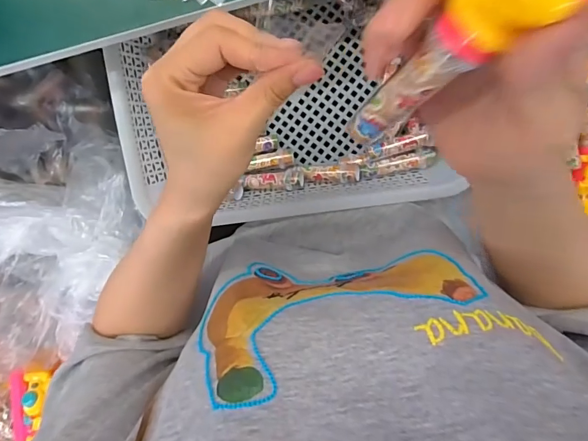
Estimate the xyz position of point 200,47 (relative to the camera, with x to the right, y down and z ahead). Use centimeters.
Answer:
(-4.7, -8.7, 19.1)

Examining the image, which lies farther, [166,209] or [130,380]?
[130,380]

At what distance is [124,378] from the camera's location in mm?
305

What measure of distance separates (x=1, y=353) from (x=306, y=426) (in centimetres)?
69.9

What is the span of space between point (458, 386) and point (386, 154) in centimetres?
27.6

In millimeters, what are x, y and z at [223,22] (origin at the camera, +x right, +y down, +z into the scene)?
(-36, -102, 195)

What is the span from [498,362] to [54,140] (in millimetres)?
620

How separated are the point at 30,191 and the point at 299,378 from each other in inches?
21.88

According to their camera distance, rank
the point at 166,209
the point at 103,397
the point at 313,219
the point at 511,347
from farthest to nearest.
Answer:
the point at 313,219 > the point at 103,397 > the point at 166,209 > the point at 511,347

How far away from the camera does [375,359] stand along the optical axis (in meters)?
0.229

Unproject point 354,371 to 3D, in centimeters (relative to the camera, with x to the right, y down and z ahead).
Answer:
(3.2, 8.0, 22.7)

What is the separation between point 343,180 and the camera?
0.441 metres

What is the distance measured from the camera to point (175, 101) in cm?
19.8

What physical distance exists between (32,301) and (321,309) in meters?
0.586

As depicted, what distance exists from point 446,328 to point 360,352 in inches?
1.92

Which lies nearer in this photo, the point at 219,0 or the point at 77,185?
the point at 219,0

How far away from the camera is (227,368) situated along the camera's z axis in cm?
23.4

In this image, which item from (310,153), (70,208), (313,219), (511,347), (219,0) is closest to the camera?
(511,347)

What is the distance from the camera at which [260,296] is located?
0.288 m

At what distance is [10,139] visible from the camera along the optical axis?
0.556 m

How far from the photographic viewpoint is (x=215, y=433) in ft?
0.687

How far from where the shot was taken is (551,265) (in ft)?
0.980

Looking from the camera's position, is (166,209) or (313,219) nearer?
(166,209)
